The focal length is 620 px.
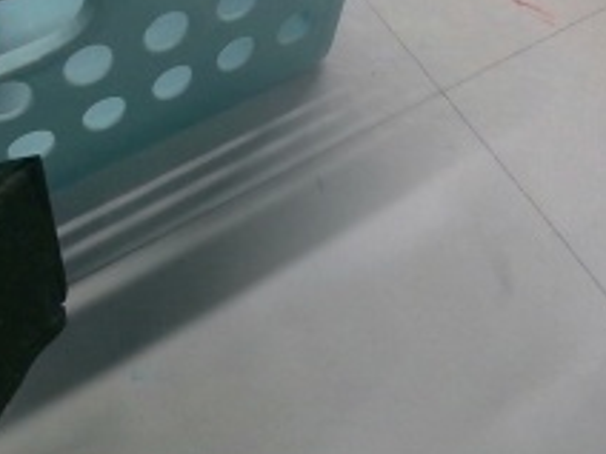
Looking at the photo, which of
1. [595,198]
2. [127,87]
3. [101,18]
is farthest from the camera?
[595,198]

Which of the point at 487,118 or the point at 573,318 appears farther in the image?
the point at 487,118

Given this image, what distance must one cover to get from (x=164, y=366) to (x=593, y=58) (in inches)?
5.44

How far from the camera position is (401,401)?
12.6cm

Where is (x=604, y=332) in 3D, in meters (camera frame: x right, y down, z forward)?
(0.067, 0.024, 0.136)

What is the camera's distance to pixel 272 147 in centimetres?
14.9

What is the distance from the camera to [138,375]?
0.409ft

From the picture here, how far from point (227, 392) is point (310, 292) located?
0.027 m

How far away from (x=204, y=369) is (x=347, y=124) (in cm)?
6.8

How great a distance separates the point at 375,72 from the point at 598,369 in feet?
0.292

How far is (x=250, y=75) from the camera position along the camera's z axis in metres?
0.144

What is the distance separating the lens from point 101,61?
110mm

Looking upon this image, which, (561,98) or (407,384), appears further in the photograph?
(561,98)

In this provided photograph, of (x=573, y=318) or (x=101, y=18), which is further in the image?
(x=573, y=318)

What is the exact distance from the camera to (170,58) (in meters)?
0.120

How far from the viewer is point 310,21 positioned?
13.9cm

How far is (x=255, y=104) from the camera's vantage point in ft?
0.505

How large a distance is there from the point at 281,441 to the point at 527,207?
7.9cm

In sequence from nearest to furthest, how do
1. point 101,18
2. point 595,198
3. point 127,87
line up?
point 101,18 < point 127,87 < point 595,198

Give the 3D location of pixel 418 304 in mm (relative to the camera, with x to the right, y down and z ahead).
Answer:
(25, 17, 135)

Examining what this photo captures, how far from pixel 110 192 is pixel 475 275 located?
0.085 metres

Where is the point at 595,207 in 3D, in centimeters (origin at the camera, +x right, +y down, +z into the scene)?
(7.1, -0.5, 14.9)

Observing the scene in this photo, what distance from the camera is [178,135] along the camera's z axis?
0.487 ft
